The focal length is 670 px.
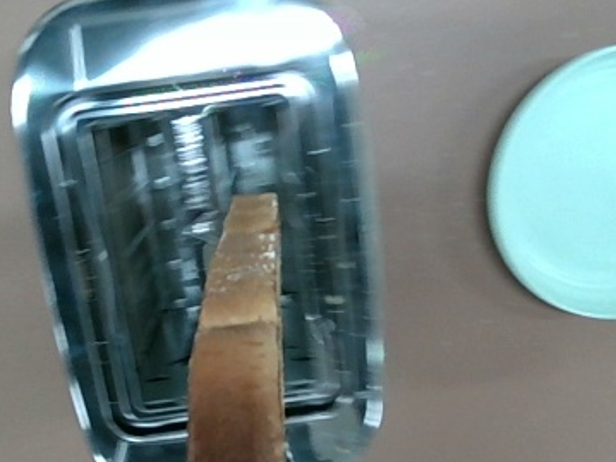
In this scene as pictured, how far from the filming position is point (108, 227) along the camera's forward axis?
11.59 inches

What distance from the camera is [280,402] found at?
0.416 feet

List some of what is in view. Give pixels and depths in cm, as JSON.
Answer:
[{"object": "bread slice", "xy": [239, 366], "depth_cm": 12.6}, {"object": "toaster", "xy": [338, 134], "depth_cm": 29.8}]

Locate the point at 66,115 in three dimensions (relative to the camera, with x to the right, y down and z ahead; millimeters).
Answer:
(-104, -49, 282)

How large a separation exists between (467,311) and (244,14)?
0.32m

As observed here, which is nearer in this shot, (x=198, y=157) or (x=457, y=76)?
(x=198, y=157)

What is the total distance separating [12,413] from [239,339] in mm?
446

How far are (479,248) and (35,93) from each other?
1.128 ft

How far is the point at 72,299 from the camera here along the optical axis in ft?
0.97

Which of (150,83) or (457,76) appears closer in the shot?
(150,83)

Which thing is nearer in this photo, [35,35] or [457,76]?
[35,35]

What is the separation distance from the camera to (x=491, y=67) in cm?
47.9

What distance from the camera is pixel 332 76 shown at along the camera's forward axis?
292 millimetres

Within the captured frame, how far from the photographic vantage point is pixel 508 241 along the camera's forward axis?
0.49m

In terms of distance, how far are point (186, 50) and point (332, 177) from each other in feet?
0.27

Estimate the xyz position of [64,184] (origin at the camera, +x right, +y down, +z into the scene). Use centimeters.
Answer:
(-10.7, -2.0, 28.7)

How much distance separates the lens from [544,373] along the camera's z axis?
0.54 meters

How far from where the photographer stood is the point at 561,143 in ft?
1.60
